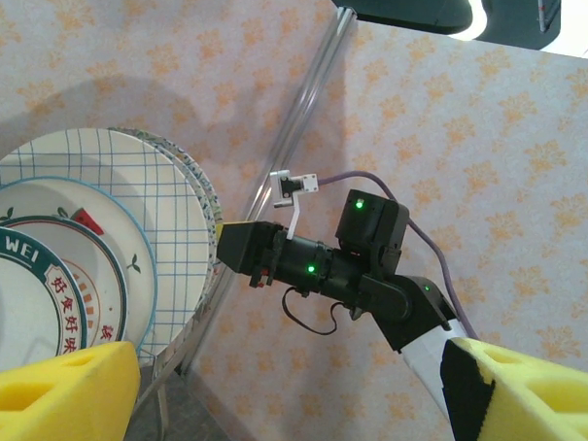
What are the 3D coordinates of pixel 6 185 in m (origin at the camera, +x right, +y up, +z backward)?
(-0.266, 0.033, -0.343)

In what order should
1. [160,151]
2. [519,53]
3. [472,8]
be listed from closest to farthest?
[160,151] → [519,53] → [472,8]

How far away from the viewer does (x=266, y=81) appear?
2.560 ft

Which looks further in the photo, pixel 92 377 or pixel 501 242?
pixel 501 242

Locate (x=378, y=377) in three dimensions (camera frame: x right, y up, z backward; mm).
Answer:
(159, -296, -724)

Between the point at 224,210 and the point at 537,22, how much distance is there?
2864 millimetres

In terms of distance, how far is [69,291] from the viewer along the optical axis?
0.28m

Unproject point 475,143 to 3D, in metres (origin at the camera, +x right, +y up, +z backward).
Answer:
(0.317, 0.135, -0.670)

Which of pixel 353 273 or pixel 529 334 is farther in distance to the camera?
pixel 529 334

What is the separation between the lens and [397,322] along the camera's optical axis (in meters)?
0.38

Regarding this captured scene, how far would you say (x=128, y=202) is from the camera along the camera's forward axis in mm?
385

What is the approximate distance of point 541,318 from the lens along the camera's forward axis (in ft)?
1.95

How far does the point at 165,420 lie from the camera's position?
59.1 centimetres

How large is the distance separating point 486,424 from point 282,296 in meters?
0.81

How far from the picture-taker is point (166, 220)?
385mm

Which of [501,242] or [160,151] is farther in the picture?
[501,242]

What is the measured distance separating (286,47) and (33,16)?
0.45m

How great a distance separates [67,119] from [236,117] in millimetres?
315

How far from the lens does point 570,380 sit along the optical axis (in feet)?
0.23

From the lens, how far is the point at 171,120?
0.67 m

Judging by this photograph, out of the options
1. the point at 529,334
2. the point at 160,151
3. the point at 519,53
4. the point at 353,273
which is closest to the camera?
the point at 160,151

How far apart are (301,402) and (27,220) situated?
0.66 meters

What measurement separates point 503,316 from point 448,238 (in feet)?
0.50
